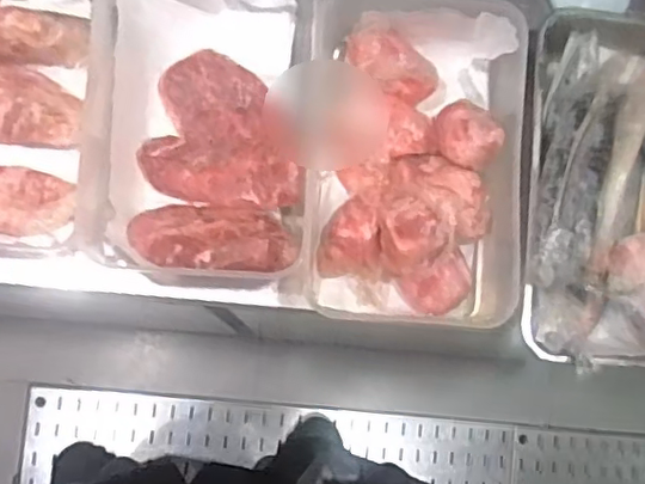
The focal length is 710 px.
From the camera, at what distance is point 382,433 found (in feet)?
4.536

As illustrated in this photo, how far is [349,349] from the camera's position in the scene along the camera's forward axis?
1.307 meters

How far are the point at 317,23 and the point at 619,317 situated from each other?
1.158 feet

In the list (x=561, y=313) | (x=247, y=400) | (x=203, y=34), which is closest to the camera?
(x=561, y=313)

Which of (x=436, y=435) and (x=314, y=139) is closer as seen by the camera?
(x=314, y=139)

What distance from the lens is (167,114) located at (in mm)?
611

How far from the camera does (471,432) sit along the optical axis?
4.465ft

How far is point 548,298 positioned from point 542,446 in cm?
93.7

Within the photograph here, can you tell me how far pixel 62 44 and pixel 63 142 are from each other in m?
0.074

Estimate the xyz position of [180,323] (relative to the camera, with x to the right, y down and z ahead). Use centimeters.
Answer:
(-25.9, 15.5, 134.4)

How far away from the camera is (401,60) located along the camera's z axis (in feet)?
1.878

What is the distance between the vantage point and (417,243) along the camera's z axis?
20.80 inches

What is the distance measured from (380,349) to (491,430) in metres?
0.296

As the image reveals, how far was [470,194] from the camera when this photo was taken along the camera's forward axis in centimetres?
55.4

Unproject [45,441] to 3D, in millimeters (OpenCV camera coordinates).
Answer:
(-504, 370, 1327)

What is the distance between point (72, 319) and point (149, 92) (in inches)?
34.13

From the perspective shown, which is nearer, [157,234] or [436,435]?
[157,234]

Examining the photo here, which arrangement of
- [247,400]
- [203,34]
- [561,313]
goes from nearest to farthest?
1. [561,313]
2. [203,34]
3. [247,400]

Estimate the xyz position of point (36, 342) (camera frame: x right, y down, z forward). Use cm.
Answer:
(-52.7, 19.2, 136.6)

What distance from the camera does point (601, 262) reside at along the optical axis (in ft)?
1.798

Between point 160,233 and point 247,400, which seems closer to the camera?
point 160,233

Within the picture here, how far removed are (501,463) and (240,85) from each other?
1.043 metres

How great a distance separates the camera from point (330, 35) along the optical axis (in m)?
0.579
